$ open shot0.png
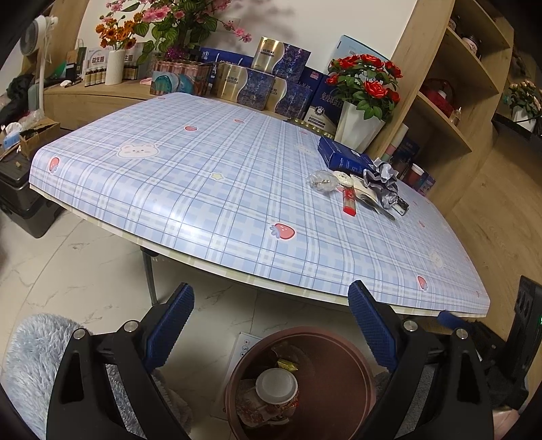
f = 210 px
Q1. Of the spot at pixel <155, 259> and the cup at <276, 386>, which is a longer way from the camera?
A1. the spot at pixel <155, 259>

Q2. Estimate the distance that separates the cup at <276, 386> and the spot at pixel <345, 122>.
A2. 829 mm

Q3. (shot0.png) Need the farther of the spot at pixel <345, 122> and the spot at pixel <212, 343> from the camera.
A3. the spot at pixel <345, 122>

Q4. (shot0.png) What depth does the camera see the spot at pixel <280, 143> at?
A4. 455 mm

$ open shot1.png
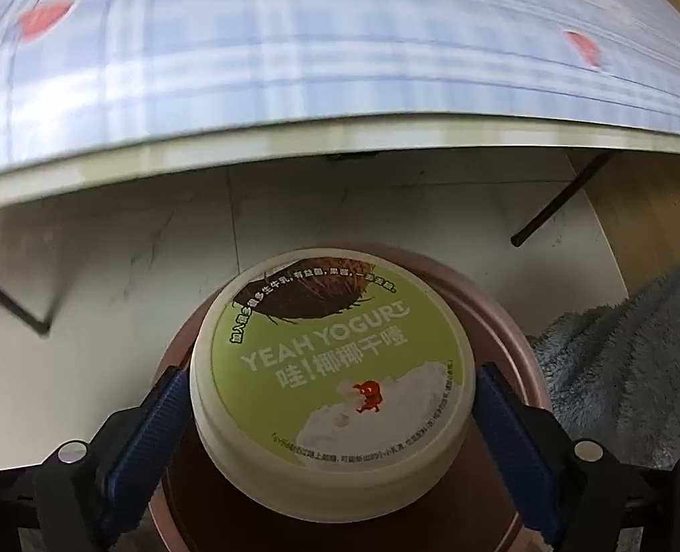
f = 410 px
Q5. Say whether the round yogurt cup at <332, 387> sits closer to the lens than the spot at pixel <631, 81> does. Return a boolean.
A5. true

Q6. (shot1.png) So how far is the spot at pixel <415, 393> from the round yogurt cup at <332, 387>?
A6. 21 mm

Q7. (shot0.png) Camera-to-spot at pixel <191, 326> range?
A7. 548 mm

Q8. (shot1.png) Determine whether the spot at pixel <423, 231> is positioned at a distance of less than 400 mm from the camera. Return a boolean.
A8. false

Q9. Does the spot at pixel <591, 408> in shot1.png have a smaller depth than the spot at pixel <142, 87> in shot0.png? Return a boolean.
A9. true

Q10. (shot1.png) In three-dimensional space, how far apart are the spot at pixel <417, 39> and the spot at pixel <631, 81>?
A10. 149 mm

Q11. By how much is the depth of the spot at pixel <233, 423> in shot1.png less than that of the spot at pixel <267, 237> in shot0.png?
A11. 131 mm

